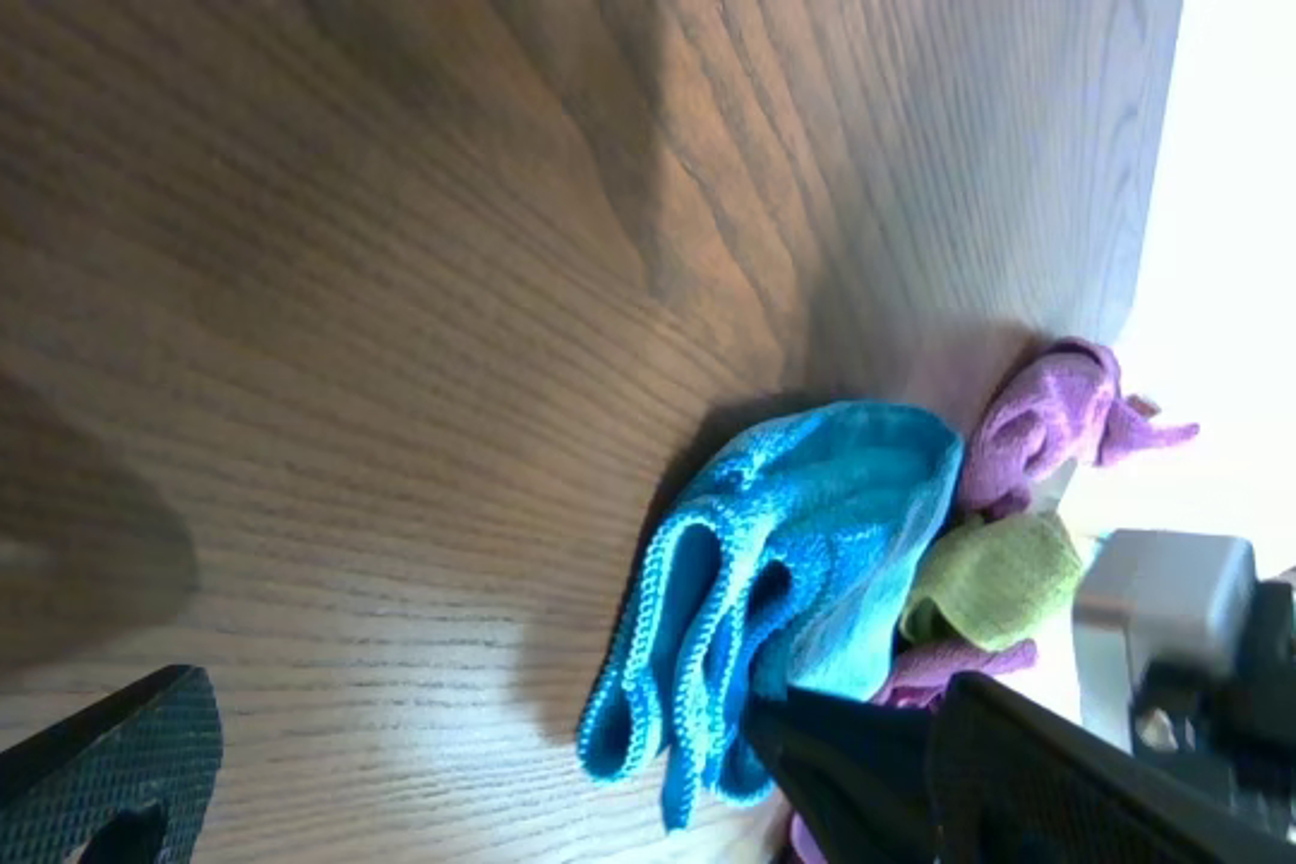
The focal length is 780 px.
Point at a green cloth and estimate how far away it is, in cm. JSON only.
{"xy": [1002, 572], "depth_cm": 43.7}
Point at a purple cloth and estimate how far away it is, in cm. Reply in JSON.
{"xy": [1059, 418], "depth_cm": 45.6}
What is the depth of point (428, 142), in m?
0.11
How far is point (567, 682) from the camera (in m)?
0.20
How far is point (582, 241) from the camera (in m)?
0.14
